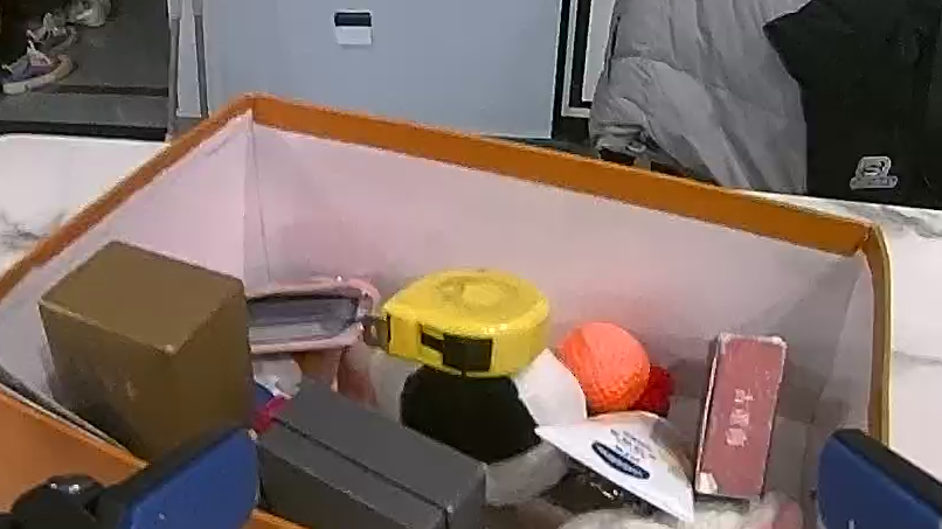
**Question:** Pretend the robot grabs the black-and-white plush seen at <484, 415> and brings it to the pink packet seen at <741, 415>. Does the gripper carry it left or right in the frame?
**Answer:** Right

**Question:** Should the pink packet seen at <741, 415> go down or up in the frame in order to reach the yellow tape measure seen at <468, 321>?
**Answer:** Up

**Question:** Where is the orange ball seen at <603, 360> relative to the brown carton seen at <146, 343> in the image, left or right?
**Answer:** Right

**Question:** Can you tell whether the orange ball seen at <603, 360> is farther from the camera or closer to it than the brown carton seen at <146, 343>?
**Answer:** Farther

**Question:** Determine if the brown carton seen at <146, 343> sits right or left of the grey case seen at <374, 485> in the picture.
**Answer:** Left

